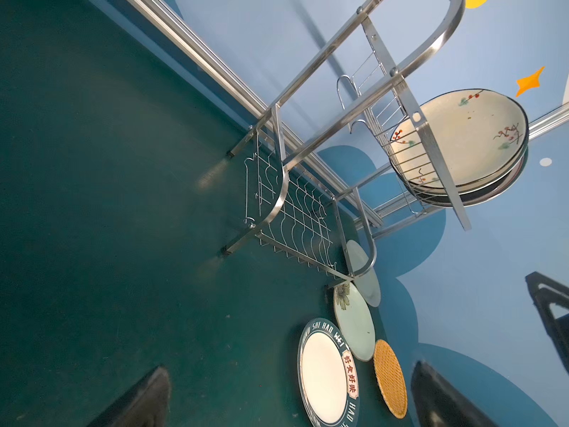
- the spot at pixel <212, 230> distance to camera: 15.5 inches
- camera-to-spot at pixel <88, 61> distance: 14.2 inches
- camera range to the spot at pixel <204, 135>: 18.8 inches
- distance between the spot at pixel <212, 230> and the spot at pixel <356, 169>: 22.0 inches
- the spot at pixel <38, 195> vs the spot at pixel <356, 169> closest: the spot at pixel <38, 195>
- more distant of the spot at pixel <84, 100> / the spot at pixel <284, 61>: the spot at pixel <284, 61>
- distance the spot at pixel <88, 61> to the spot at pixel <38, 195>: 8.5 inches
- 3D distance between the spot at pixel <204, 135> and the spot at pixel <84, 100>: 7.1 inches
